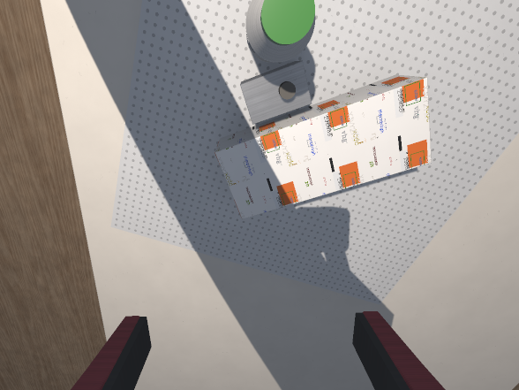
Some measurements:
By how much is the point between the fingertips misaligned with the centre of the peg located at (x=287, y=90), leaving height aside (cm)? 6
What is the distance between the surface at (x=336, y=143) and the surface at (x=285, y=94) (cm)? 7
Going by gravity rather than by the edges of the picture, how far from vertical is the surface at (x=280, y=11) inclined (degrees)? 90
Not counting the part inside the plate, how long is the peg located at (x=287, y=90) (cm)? 1
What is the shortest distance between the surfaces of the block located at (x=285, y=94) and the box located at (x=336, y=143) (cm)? 1
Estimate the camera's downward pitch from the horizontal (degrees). 65
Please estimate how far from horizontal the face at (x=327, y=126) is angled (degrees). 0
